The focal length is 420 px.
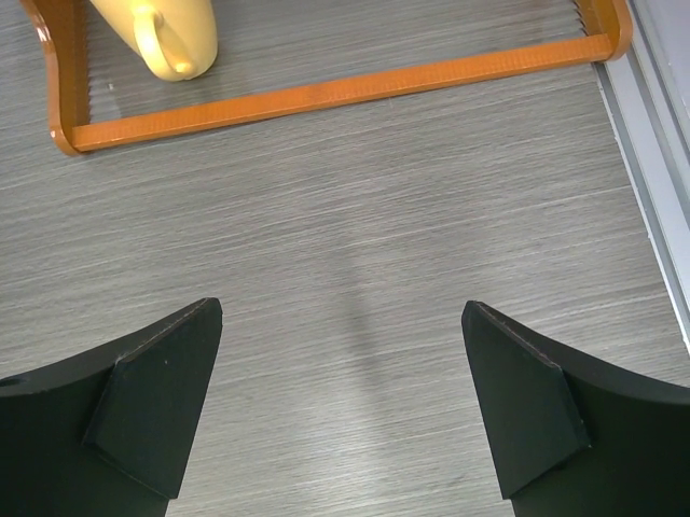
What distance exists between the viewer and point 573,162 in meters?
0.344

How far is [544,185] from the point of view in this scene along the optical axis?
342 millimetres

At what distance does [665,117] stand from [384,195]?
0.242 m

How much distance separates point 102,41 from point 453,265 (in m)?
0.385

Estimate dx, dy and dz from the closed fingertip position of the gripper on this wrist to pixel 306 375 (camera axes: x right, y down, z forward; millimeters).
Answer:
(-28, 73, 177)

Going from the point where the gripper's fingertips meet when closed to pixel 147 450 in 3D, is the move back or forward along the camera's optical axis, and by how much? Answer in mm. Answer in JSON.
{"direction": "back", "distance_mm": 52}

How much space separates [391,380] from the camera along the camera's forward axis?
32.1cm

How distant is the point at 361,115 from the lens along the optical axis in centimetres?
36.6

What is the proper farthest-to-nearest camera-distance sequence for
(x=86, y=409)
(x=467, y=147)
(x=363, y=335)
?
1. (x=467, y=147)
2. (x=363, y=335)
3. (x=86, y=409)

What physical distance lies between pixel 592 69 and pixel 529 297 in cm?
20.9

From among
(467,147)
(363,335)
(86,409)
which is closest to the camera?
(86,409)

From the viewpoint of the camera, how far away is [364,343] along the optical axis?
0.328 m

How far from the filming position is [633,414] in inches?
2.34

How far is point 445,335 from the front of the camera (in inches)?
12.78

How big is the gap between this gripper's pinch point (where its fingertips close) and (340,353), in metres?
0.187

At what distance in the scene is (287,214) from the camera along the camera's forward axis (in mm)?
354

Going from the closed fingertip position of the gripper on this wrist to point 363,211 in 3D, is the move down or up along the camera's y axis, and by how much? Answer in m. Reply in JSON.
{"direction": "up", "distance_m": 0.056}

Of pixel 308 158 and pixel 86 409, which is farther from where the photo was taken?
pixel 308 158

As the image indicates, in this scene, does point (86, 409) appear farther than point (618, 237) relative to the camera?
No

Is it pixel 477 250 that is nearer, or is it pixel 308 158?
pixel 477 250

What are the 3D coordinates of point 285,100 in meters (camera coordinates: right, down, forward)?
(-0.052, -0.134, 0.358)

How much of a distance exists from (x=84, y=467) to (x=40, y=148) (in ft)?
1.354

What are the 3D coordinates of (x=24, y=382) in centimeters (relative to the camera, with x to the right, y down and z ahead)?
(-5.7, 2.2, 7.4)

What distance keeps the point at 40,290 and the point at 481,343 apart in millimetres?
380

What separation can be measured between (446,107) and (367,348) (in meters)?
0.215

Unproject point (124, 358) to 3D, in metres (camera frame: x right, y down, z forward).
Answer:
(-0.047, 0.021, 0.089)

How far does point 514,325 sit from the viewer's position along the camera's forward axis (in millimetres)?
112
